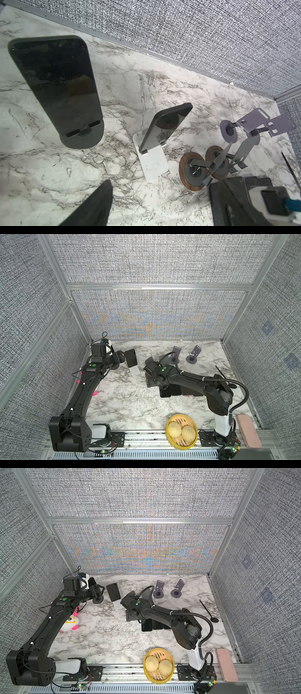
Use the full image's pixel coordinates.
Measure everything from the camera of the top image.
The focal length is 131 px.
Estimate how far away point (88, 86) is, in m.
0.198
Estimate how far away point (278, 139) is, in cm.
60.8
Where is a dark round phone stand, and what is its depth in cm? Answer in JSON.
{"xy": [81, 137], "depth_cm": 28.1}
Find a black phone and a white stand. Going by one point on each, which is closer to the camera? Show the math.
Black phone: pixel (53, 82), depth ≈ 16.5 cm
White stand: pixel (154, 164), depth ≈ 32.1 cm
Depths: 16.5 < 32.1
Answer: black phone
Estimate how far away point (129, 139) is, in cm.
32.3
